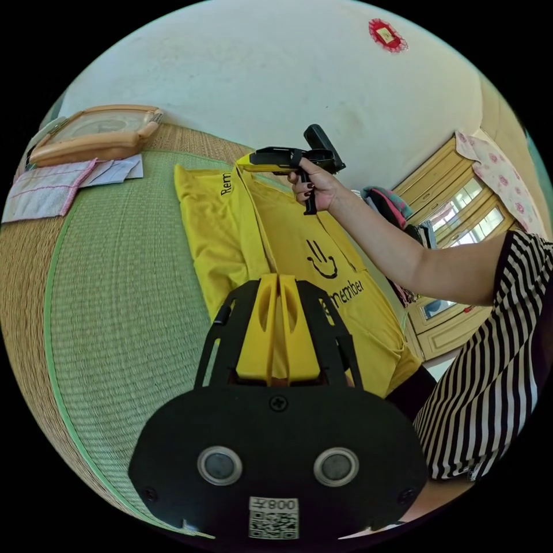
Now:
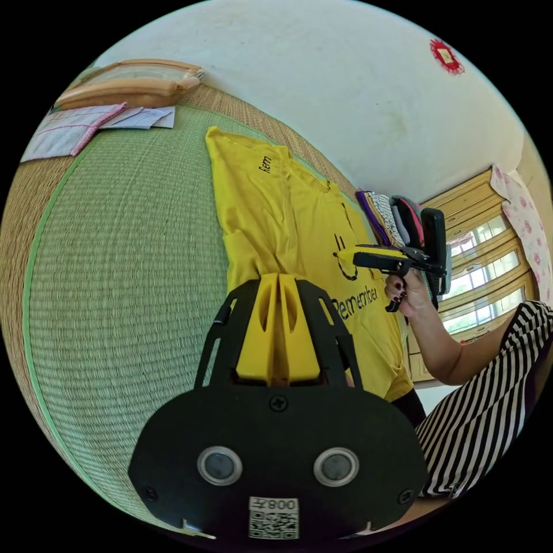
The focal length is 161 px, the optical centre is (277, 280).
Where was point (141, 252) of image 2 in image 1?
[139, 291]
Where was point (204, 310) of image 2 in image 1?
[196, 328]
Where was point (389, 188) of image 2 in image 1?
[359, 182]
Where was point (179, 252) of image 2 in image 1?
[169, 285]
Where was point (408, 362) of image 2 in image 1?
[417, 342]
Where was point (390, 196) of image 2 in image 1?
[361, 189]
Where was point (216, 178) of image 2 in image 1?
[188, 217]
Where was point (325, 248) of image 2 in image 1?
[299, 255]
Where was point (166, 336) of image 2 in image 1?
[170, 352]
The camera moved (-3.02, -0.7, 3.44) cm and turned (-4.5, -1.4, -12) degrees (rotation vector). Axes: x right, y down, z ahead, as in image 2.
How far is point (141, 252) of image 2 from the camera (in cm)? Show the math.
Same point in image 1: (139, 291)
Lens distortion: too large to triangulate
Depth by eye ~ 11.8 cm
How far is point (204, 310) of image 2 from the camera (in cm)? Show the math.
Same point in image 1: (196, 328)
Lens distortion: too large to triangulate
Depth by eye ~ 14.6 cm
